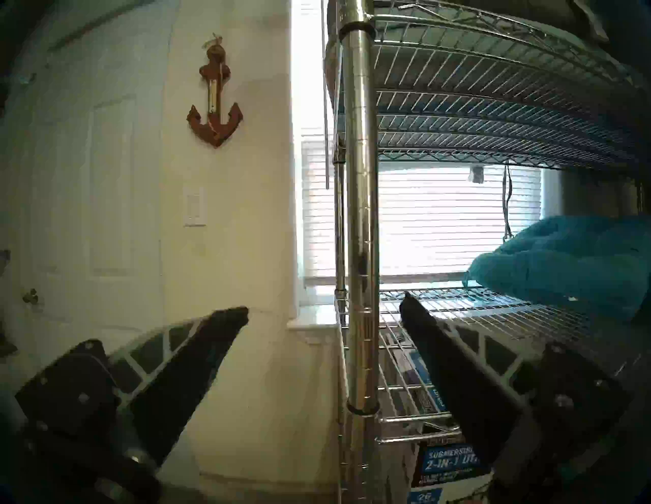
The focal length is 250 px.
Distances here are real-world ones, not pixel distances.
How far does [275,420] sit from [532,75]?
39.27 inches

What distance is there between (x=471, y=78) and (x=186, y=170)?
720 millimetres

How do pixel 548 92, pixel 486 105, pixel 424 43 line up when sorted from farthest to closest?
pixel 486 105 → pixel 548 92 → pixel 424 43

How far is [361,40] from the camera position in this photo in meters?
0.177

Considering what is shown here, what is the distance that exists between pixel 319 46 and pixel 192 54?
400 millimetres

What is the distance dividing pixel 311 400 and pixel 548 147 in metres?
0.934

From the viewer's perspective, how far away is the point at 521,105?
1.074 feet

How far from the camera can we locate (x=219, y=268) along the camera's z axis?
70.5cm

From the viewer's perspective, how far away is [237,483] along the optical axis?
2.405 ft

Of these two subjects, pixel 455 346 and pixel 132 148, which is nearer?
pixel 455 346

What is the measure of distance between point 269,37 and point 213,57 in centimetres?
17.8

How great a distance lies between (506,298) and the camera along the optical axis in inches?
21.30

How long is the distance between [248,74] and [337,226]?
522 mm

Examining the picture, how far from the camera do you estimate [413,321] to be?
0.332ft

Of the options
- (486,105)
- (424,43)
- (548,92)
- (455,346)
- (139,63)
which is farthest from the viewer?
(139,63)

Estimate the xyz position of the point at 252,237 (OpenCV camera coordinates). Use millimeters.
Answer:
(-197, -29, 696)

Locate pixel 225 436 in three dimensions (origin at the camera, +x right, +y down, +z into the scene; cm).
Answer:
(-32.7, 64.0, 73.9)

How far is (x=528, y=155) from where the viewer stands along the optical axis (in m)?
0.551

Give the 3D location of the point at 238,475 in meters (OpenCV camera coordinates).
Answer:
(-0.300, 0.822, 0.742)

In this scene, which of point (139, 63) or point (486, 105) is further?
point (139, 63)

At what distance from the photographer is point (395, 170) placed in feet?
2.490

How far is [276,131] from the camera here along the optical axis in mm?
677

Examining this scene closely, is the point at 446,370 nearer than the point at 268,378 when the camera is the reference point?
Yes
